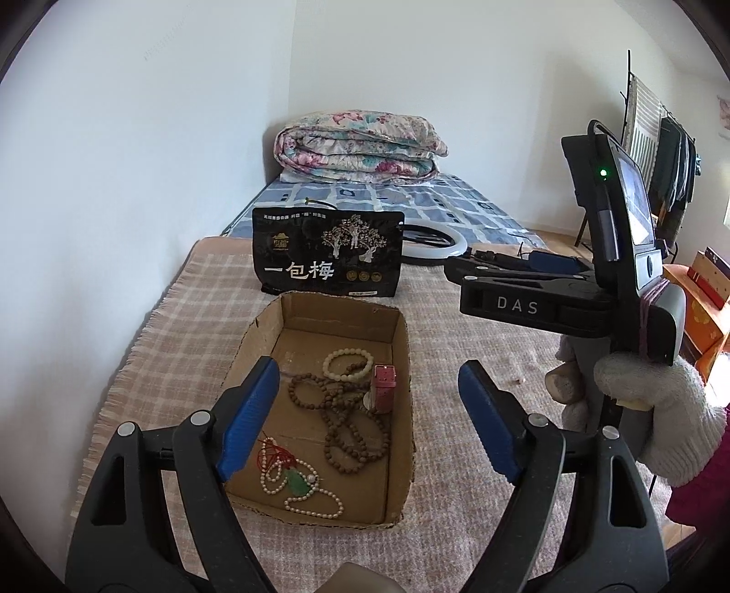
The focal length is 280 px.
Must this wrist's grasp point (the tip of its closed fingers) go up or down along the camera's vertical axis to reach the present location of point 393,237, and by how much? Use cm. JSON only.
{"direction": "up", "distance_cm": 11.2}

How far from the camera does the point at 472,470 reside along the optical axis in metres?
0.23

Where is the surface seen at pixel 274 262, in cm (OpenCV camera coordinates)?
(-14.4, -4.1, 42.7)

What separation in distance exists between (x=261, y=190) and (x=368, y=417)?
105.3 cm

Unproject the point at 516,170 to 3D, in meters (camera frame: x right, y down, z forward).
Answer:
(1.037, -0.806, 1.613)

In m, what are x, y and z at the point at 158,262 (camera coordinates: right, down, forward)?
(-0.380, -0.045, 0.413)

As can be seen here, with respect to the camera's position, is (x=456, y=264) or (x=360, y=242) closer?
(x=456, y=264)

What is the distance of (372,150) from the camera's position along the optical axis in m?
1.10

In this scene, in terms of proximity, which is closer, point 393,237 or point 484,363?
point 484,363

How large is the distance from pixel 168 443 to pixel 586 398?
214mm

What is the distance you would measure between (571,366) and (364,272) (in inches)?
13.44

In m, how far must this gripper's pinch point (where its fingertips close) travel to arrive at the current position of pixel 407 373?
0.16

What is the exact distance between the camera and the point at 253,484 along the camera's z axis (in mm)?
202

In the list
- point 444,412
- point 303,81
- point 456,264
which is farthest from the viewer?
point 303,81

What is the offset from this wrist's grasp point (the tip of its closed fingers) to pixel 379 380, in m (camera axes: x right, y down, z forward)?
(0.014, 0.056, 0.133)

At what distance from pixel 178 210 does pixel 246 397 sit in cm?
55.1

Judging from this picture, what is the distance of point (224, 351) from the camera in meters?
0.34

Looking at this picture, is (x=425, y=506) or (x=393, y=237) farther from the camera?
(x=393, y=237)

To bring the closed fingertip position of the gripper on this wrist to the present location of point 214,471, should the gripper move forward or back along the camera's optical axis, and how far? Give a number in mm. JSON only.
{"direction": "back", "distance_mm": 76}

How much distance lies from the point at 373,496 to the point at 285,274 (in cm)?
34.2

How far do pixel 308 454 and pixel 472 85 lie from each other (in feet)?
6.18

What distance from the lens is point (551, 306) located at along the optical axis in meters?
0.11

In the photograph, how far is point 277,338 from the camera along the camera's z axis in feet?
1.20

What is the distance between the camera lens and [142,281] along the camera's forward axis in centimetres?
36.3

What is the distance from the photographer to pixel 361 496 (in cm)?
20.7

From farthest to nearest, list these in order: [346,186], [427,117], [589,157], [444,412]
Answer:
[427,117], [346,186], [444,412], [589,157]

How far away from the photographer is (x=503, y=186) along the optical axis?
1.68m
